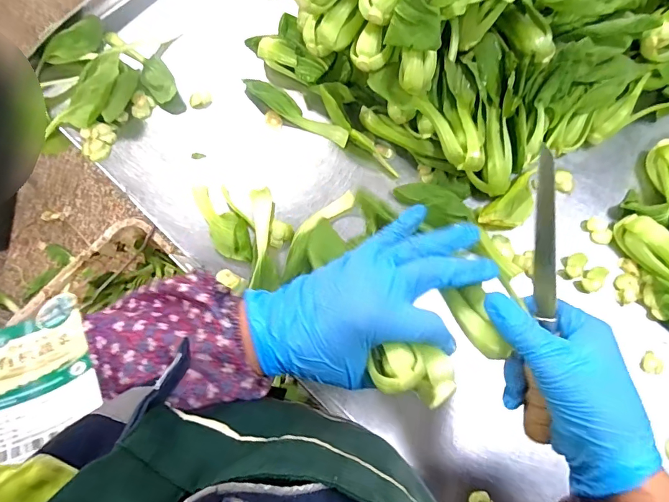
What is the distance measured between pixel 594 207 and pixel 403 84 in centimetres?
27.7

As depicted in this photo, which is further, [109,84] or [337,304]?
[109,84]

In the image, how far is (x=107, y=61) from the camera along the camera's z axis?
0.542m

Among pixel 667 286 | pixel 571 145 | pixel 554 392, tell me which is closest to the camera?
pixel 554 392

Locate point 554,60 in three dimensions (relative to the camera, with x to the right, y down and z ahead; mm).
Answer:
(249, -215, 478)

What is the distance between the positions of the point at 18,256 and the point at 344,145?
153.4 cm

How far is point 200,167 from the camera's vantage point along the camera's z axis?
0.527m

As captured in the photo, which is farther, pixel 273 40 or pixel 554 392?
pixel 273 40

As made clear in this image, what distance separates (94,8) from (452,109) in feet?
1.653

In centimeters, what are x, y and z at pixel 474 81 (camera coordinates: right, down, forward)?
(15.8, -19.1, 47.5)

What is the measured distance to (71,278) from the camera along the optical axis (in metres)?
1.112

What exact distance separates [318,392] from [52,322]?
25.5cm

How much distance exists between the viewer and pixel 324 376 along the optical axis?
0.279 m

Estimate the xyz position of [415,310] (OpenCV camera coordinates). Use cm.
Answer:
(5.1, 3.7, 26.7)

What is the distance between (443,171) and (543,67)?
0.155 metres

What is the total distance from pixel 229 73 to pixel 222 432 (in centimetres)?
50.6

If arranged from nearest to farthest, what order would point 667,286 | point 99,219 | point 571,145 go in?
1. point 667,286
2. point 571,145
3. point 99,219

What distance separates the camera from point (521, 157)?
49.0cm

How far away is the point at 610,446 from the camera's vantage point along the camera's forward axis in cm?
24.4

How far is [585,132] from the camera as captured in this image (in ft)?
1.675

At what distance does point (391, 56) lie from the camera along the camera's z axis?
0.469 meters

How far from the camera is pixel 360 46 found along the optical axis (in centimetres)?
45.6
